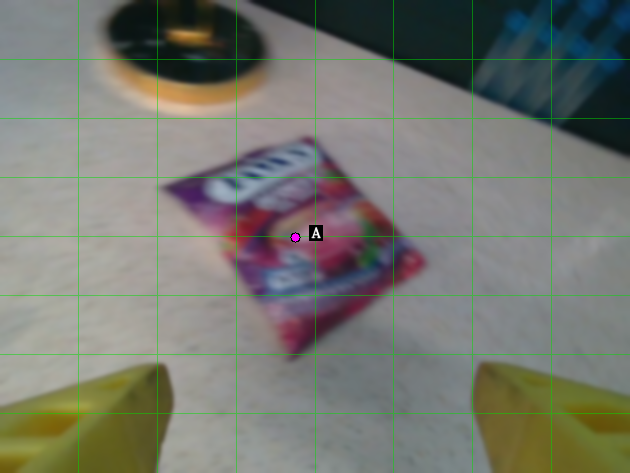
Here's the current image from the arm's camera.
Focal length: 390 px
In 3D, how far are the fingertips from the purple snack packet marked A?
I estimate 6.9 inches.
